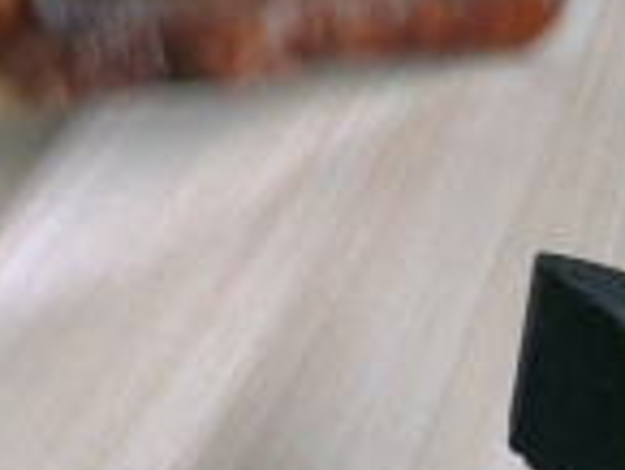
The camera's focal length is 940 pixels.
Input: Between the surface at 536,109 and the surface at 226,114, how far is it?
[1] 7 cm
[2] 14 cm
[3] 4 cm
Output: 1
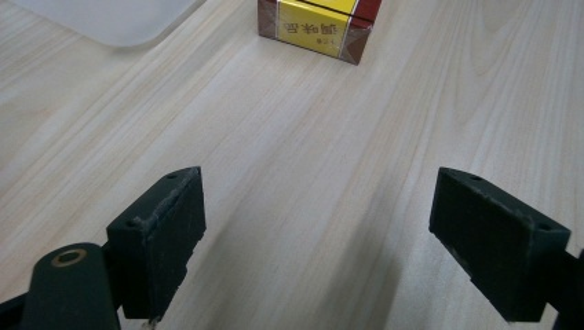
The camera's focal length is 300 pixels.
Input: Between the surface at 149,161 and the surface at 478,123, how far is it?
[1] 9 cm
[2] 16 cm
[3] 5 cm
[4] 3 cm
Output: 2
